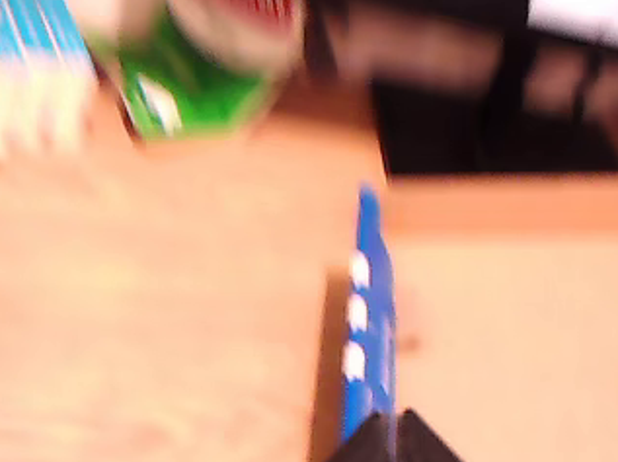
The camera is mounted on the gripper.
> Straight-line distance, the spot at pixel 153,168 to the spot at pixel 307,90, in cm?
~15.6 centimeters
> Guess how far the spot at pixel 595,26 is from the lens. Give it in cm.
~49.1 centimeters
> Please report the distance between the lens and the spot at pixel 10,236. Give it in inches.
~16.9 inches
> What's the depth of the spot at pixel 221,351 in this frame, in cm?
~40.3 centimeters
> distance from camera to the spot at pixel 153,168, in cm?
~50.0 centimeters
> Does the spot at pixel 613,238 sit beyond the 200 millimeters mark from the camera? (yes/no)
Yes
